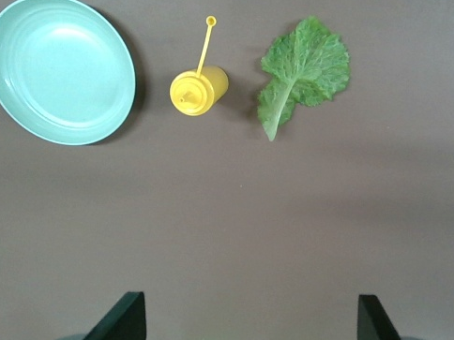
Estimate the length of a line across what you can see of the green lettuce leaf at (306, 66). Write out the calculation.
True size ≈ 14.0 cm
Endpoints: (259, 99), (342, 43)
Apparent size = √((342 − 259)² + (99 − 43)²) = 100 px
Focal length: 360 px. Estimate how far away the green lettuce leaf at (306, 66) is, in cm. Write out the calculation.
Distance = focal length × true size ÷ apparent size = 360 × 14.0 ÷ 100 = 50.4 cm
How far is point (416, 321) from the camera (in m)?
0.669
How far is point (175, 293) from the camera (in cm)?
63.9
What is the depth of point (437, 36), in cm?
50.9
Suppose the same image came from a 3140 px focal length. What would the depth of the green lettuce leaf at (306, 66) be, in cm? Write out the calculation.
Distance = focal length × true size ÷ apparent size = 3140 × 14.0 ÷ 100 = 439.6 cm
